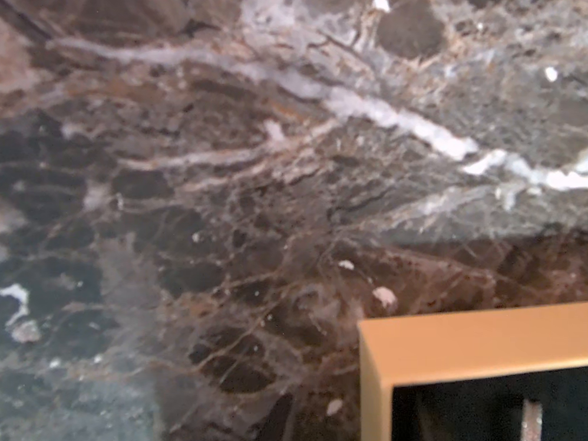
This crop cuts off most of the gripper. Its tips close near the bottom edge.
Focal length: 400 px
- to get to the tan box at column 429, row 349, which way does the gripper go and how far on each axis
(Unit: cm) Return JSON. Count left and up and forward as positive.
- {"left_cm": -1.7, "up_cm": 2.1, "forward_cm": -0.1}
